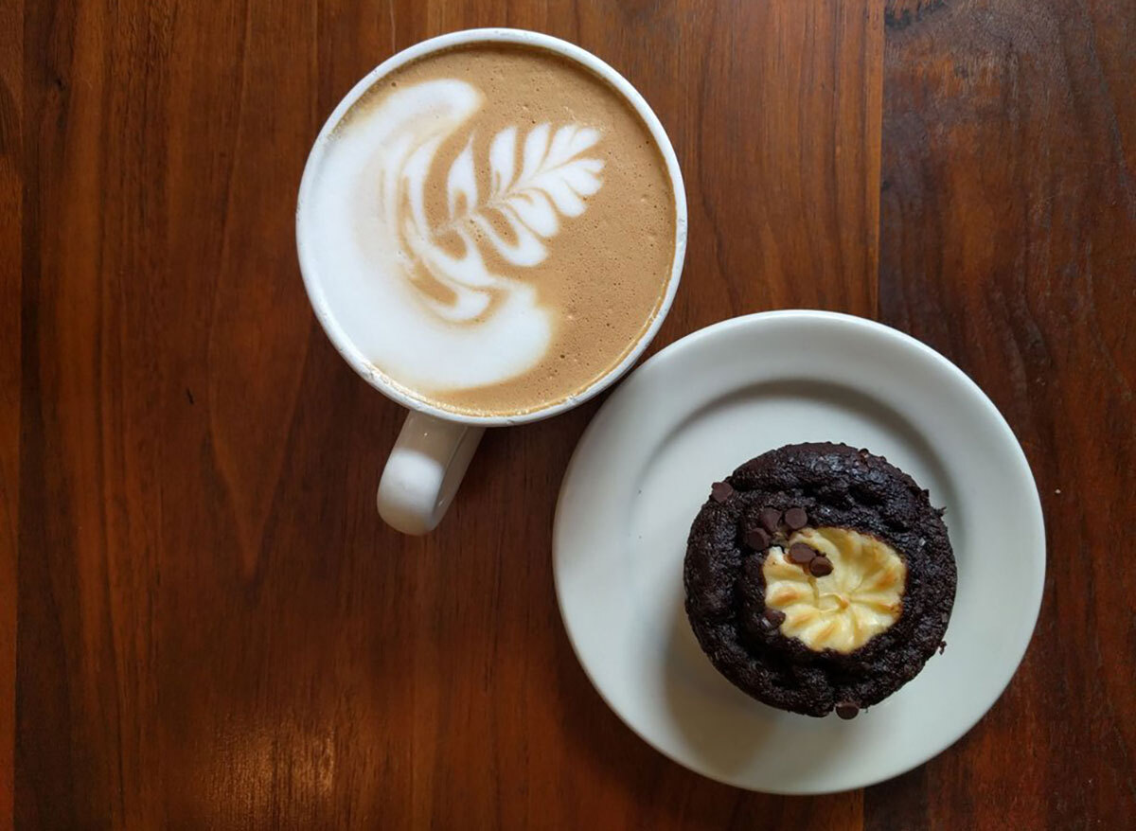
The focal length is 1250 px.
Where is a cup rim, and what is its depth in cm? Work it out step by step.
Pixel: (415, 55)
Opposite edges: (384, 392), (592, 55)
Size in the image = √((592 − 384)² + (392 − 55)²) = 396 px
Real size ≈ 10.0 cm
Depth = focal length × real size / size in the image = 1250 × 10.0 / 396 = 31.6 cm
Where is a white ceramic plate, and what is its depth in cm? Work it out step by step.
Pixel: (734, 427)
Opposite edges: (557, 593), (1034, 485)
Size in the image = √((1034 − 557)² + (593 − 485)²) = 489 px
Real size ≈ 14.1 cm
Depth = focal length × real size / size in the image = 1250 × 14.1 / 489 = 36.0 cm
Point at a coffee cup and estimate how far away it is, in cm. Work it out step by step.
Pixel: (488, 243)
Opposite edges: (405, 533), (545, 35)
Size in the image = √((545 − 405)² + (533 − 35)²) = 517 px
Real size ≈ 13.2 cm
Depth = focal length × real size / size in the image = 1250 × 13.2 / 517 = 31.9 cm
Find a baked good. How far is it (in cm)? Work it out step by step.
Pixel: (818, 579)
Opposite edges: (732, 474), (907, 681)
Size in the image = √((907 − 732)² + (681 − 474)²) = 271 px
Real size ≈ 7.3 cm
Depth = focal length × real size / size in the image = 1250 × 7.3 / 271 = 33.7 cm
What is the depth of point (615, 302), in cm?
31.7
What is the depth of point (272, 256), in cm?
37.9
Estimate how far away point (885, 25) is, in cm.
37.2
